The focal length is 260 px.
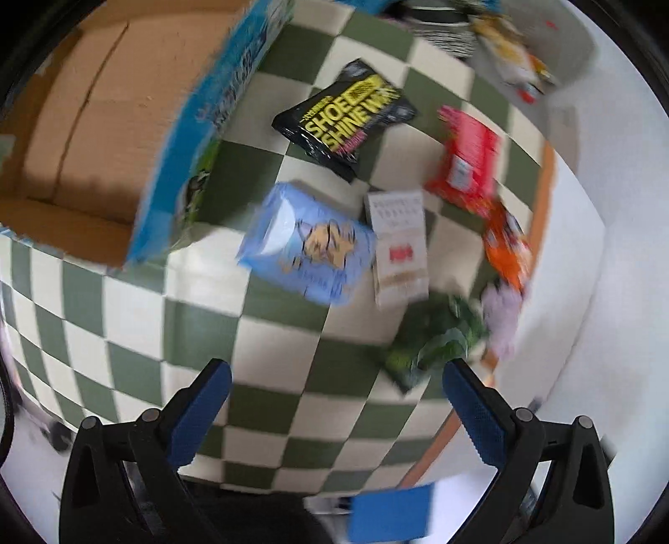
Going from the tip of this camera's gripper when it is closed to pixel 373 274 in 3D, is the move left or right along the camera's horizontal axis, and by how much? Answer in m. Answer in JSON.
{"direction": "right", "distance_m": 0.033}

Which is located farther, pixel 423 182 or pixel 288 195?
pixel 423 182

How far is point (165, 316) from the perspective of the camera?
19.5 cm

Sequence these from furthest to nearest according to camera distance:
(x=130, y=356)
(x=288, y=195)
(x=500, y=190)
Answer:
1. (x=500, y=190)
2. (x=130, y=356)
3. (x=288, y=195)

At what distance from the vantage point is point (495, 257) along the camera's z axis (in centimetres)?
24.8

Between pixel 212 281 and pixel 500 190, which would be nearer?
pixel 212 281

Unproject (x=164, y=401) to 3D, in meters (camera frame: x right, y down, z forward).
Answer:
(-0.189, 0.128, 0.213)

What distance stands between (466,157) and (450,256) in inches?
4.03

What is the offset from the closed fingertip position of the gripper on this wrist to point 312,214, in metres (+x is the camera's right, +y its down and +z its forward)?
(-0.018, -0.086, 0.049)

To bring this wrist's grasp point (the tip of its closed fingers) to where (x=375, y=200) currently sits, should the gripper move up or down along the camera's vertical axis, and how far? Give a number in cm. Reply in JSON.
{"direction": "up", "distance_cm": 10.6}

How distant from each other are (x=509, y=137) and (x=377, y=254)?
0.241 metres

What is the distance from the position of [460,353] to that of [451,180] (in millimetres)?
170

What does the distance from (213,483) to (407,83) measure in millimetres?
553

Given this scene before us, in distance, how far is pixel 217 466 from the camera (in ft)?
0.825

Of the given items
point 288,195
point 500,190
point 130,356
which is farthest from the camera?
point 500,190

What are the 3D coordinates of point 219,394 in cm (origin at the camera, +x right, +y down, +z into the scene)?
(-4.9, 4.6, 9.3)

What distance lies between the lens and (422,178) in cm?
21.8

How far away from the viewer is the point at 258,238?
6.90 inches

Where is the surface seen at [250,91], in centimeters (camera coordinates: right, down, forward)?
(-7.3, -16.4, 16.3)

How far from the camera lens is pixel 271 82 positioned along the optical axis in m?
0.165

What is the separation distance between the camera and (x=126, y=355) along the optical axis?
0.192 metres

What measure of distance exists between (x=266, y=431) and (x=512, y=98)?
1.735 ft

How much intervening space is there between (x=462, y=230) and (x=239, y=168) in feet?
0.726

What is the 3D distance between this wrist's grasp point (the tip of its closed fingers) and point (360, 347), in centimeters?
12.2

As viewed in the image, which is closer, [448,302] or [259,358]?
[259,358]

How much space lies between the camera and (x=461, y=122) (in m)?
0.194

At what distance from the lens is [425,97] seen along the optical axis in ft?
0.644
